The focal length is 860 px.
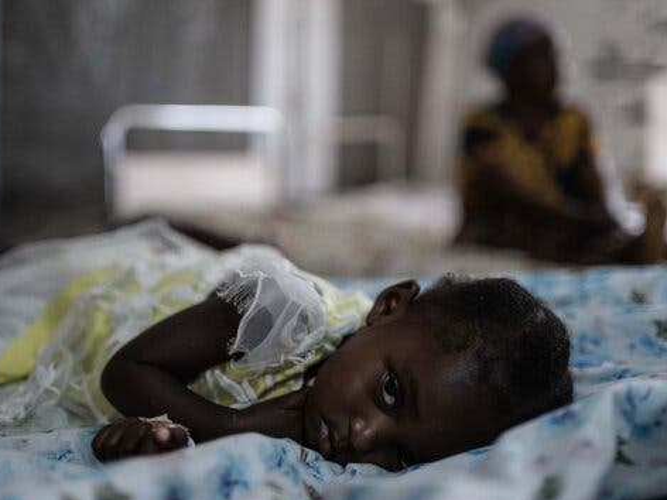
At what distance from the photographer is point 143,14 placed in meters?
5.44

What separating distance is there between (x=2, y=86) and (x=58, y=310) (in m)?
3.78

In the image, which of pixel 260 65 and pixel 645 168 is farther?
pixel 260 65

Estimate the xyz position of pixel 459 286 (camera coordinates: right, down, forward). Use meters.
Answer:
(0.17, 0.05, 1.14)

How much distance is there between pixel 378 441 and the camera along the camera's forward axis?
3.40ft

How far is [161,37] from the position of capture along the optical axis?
5.60m

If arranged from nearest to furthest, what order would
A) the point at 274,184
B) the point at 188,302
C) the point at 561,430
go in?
1. the point at 561,430
2. the point at 188,302
3. the point at 274,184

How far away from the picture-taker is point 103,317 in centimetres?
135

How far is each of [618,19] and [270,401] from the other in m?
4.00

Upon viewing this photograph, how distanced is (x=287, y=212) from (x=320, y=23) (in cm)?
240

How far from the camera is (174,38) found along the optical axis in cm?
569

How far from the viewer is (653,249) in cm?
243

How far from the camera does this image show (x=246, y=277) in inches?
44.5

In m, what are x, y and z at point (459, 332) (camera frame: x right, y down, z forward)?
(0.15, 0.10, 1.05)

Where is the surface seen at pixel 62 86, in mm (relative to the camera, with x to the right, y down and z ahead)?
(-1611, -972, 5128)

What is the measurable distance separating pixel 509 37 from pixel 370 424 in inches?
114

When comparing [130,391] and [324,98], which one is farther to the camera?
[324,98]

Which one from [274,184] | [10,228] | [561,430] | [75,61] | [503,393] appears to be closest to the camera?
[561,430]

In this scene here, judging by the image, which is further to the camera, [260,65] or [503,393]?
[260,65]

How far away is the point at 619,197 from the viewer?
3940 mm

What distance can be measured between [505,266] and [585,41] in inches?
111

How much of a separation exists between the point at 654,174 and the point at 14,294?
379 centimetres

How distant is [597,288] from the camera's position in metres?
1.62
